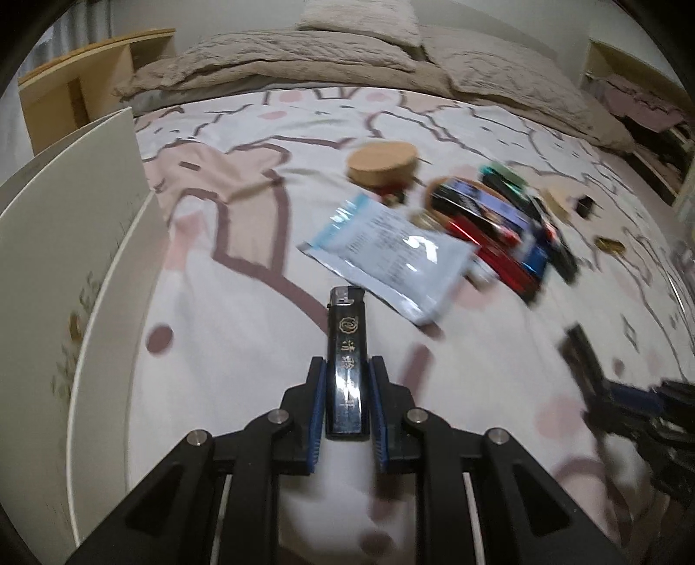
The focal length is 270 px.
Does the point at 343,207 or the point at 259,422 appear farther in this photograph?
the point at 343,207

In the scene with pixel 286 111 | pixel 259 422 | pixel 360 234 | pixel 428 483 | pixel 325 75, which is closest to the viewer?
pixel 428 483

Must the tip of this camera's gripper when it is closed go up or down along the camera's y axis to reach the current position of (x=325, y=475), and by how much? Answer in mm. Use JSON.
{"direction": "down", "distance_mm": 41}

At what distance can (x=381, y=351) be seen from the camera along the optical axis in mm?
132

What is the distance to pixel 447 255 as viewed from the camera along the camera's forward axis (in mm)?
154

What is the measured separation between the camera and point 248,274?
0.525ft

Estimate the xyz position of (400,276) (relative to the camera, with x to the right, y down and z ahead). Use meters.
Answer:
(0.033, -0.013, 0.157)

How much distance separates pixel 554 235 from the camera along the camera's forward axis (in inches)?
6.64

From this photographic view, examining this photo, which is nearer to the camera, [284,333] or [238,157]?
[284,333]

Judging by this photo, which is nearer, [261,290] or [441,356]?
[441,356]

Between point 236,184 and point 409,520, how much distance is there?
0.909ft

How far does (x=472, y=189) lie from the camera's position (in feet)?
0.646

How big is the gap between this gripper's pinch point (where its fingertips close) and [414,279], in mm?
66

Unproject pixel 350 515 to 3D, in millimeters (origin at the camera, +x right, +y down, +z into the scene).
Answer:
(3, 91, 85)

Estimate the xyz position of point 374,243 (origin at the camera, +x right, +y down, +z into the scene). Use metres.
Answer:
(0.020, -0.036, 0.172)

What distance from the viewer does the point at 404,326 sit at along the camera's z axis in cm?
14.1

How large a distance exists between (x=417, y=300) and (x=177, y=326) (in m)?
0.142

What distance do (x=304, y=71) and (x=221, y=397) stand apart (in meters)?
0.694

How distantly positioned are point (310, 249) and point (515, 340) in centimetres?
14.3

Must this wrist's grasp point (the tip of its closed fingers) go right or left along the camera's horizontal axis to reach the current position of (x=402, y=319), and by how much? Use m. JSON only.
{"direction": "right", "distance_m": 0.032}

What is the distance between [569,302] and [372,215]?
0.168 metres

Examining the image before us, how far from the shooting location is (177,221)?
0.187 meters

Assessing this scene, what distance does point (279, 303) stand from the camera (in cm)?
14.8

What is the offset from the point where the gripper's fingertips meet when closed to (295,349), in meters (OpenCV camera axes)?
(-0.024, -0.009, 0.001)

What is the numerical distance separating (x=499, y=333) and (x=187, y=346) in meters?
0.178

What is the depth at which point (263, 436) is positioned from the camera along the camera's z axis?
7.0cm

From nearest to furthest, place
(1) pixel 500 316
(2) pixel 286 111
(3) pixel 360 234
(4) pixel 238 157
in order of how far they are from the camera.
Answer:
(1) pixel 500 316
(3) pixel 360 234
(4) pixel 238 157
(2) pixel 286 111
